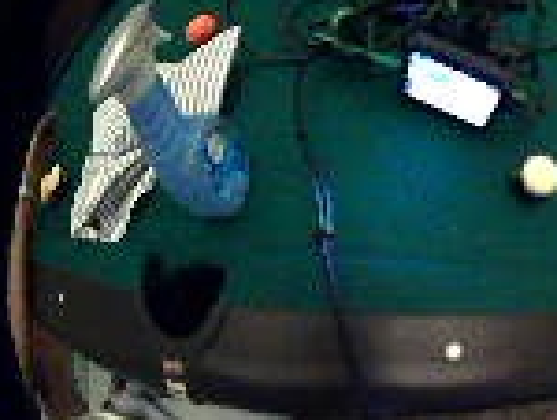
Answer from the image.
Prompt: What's the camera depth reading for the spot at <499, 169> (cm)? Answer in a sentence.
Response: The spot at <499, 169> sits about 26.6 cm away.

Prompt: Estimate depth: the spot at <246, 273>. Use cm. Tell me briefly.
Response: Roughly 34.1 cm.

Prompt: Which of the spot at <269, 105> and the spot at <518, 321> is at the front, depth-wise? Answer in a sentence.
Response: The spot at <518, 321> sits closer.

Prompt: How far does the spot at <555, 262> lie from the point of view of this shot (cm)? Tell me briefly.
Response: Estimated at 20.8 cm.

